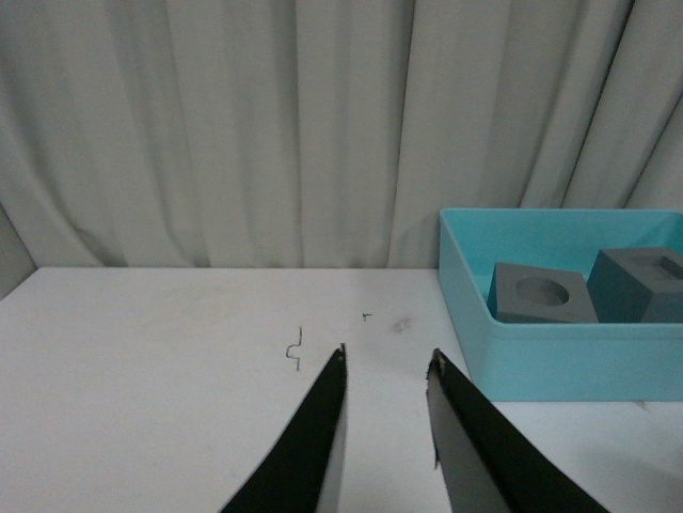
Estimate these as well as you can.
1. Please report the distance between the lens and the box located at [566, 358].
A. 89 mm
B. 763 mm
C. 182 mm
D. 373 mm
D.
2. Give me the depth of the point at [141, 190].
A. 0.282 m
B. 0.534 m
B.
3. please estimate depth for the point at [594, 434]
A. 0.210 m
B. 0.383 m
B.
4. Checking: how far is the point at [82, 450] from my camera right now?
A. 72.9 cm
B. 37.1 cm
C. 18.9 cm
B.
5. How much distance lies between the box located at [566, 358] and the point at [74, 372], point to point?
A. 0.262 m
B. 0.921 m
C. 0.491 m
C.
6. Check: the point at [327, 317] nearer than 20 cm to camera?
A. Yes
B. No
B.
